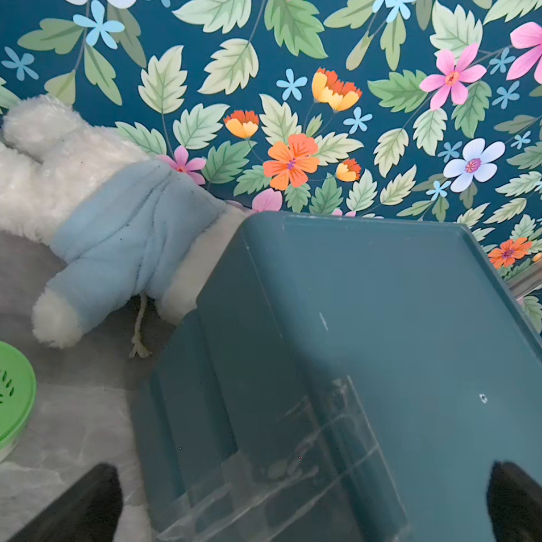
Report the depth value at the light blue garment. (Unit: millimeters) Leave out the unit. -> 292
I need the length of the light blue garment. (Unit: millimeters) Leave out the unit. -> 128
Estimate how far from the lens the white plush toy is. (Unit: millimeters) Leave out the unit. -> 289
